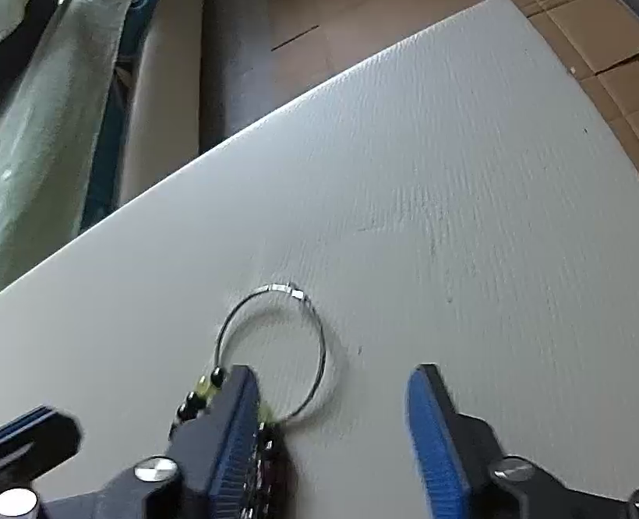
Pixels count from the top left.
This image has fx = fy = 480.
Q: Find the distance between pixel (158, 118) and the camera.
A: Pixel (158, 118) sits about 72.6 centimetres away.
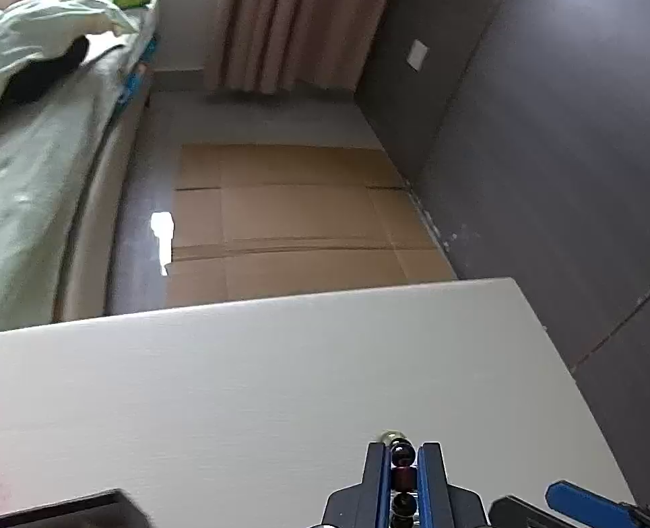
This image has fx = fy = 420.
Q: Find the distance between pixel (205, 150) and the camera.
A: Pixel (205, 150) sits about 120.6 centimetres away.
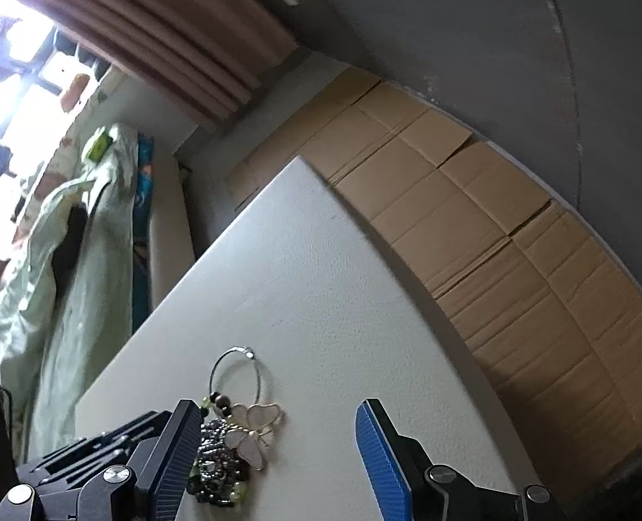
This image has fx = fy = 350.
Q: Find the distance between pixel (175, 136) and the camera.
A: Pixel (175, 136) sits about 151.9 centimetres away.
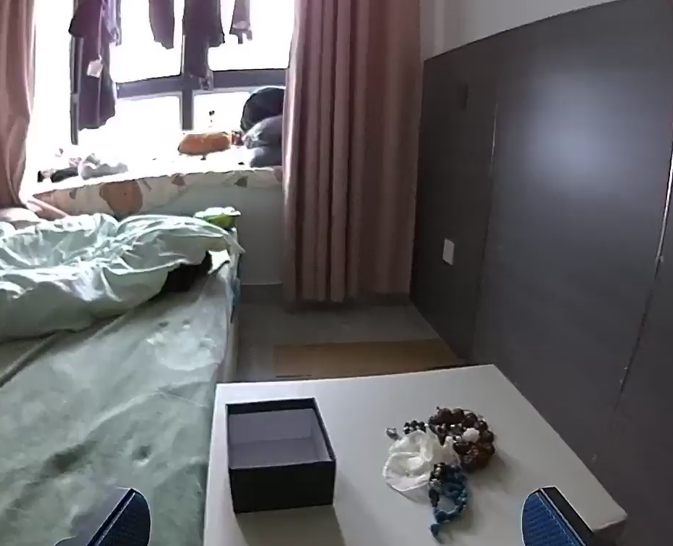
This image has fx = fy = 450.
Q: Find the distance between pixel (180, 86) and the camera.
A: Pixel (180, 86) sits about 255.6 centimetres away.
